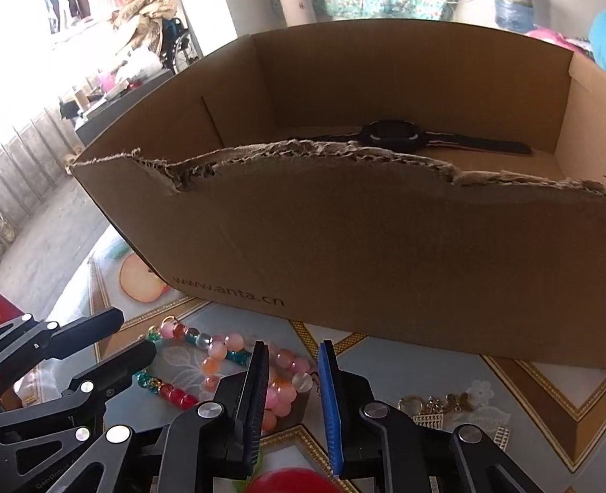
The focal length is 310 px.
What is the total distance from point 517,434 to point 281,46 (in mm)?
334

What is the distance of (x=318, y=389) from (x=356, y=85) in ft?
0.80

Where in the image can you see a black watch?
(393, 136)

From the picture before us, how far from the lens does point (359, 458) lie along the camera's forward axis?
6.0cm

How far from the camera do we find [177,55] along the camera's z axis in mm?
1576

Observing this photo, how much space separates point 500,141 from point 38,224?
2.19m

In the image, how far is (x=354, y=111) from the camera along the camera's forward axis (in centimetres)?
27.0

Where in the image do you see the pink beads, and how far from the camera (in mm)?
(284, 374), 159 mm

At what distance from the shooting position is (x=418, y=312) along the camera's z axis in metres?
0.12

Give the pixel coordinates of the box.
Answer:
(388, 274)

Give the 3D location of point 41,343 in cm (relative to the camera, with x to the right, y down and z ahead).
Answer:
(-16.0, 5.4, 13.0)

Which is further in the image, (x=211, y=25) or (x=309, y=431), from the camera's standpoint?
(x=211, y=25)

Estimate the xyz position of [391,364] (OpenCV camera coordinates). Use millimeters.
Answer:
(48, 63, 153)

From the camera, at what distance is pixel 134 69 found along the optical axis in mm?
1175

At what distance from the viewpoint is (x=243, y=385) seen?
8.6cm

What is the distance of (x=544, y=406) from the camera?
0.11 meters

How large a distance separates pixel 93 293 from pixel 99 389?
159mm

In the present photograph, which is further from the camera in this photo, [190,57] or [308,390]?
[190,57]

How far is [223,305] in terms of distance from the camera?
0.20 metres
